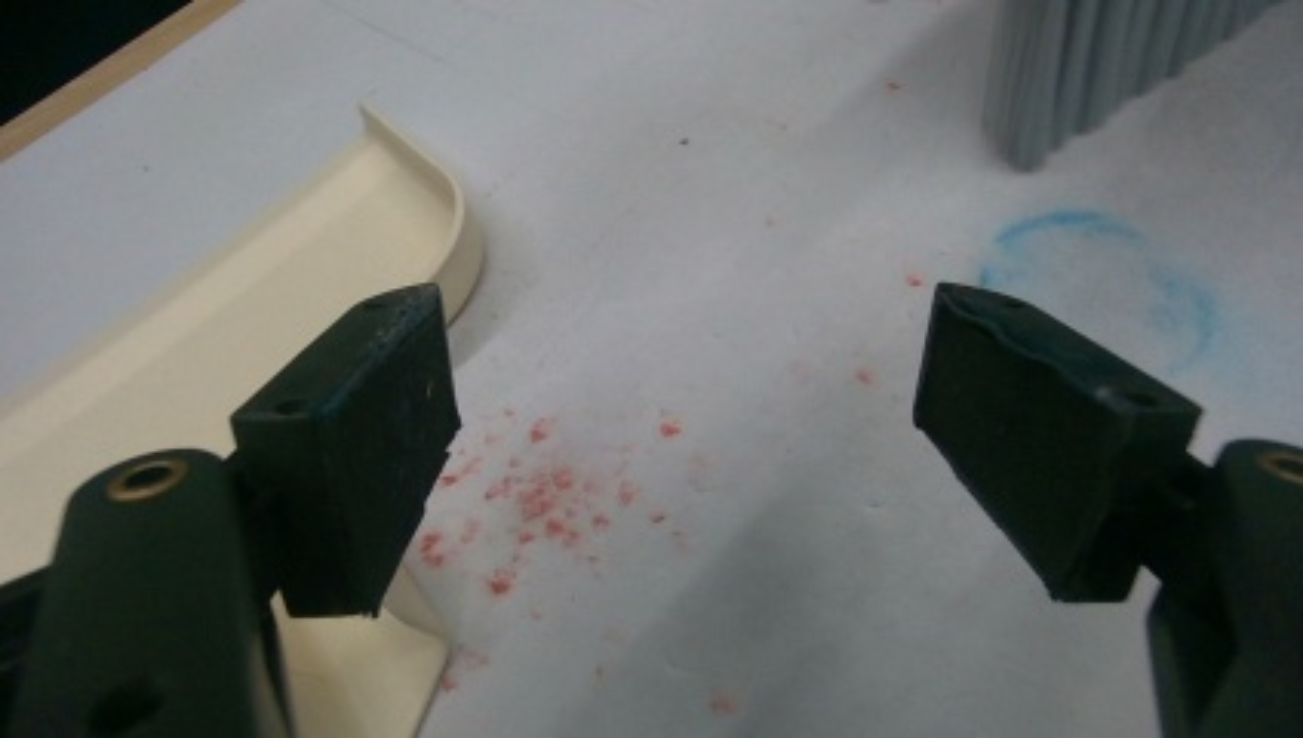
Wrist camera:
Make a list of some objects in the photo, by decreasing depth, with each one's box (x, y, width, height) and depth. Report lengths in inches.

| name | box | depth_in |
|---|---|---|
| beige plastic dustpan | [0, 108, 482, 630] | 8.5 |
| gray ribbed plastic object | [983, 0, 298, 172] | 6.2 |

